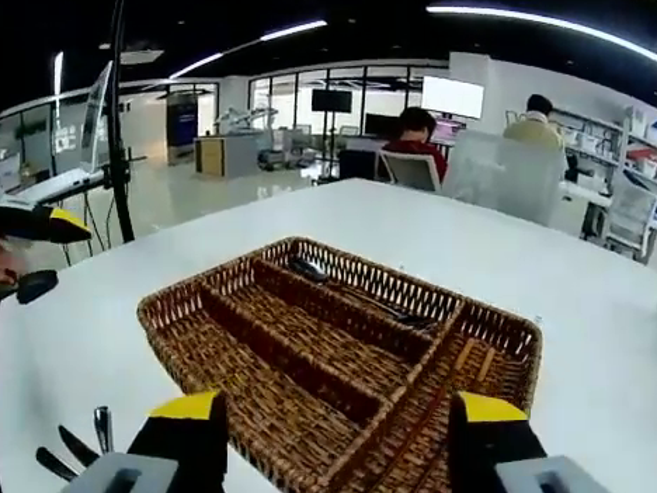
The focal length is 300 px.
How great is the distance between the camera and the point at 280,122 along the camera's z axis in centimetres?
578.0

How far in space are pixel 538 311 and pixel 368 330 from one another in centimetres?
28.0

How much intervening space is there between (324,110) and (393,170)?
249.4cm

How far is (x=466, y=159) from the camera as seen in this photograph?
3.347 ft

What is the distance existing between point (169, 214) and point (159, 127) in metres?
3.429

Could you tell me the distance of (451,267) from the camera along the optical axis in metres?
0.471

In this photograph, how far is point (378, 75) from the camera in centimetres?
488.9

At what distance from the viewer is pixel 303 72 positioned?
17.415 ft

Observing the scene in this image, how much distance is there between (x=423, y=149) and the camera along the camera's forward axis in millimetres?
1642

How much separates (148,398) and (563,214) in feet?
9.506

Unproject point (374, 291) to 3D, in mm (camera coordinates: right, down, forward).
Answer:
(59, 57, 374)

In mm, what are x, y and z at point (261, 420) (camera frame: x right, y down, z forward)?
(-54, 139, 205)

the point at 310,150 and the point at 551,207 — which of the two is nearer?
the point at 551,207

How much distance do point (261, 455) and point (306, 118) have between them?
6.085m

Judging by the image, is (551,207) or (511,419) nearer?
(511,419)

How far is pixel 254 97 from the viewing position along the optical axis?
5844 millimetres

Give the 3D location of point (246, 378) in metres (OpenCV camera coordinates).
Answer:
(-0.076, 0.120, 0.246)

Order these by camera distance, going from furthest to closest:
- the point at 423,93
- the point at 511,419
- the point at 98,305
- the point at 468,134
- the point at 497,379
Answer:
the point at 423,93, the point at 468,134, the point at 98,305, the point at 497,379, the point at 511,419

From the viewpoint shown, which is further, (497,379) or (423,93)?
(423,93)

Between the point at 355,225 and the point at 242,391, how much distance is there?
461 mm

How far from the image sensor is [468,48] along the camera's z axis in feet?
12.441

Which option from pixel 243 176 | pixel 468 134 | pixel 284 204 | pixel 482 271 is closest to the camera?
pixel 482 271

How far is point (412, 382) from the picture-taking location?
199 mm
